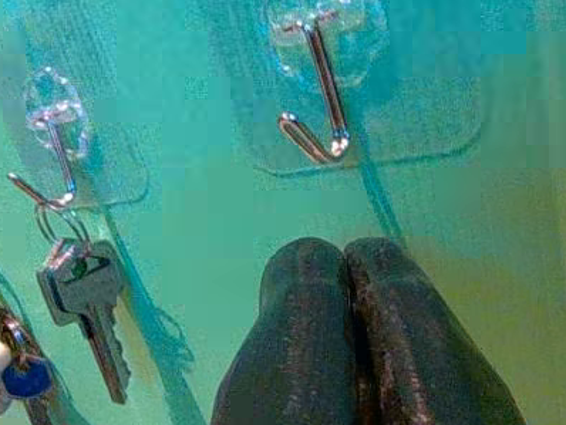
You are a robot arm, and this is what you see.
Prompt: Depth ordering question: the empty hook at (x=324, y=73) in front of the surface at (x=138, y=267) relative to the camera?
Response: yes

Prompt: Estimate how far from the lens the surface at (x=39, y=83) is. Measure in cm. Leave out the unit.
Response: 15.7

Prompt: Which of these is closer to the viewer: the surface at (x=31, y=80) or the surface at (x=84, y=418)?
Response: surface at (x=31, y=80)

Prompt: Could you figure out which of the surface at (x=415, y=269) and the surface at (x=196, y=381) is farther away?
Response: surface at (x=196, y=381)

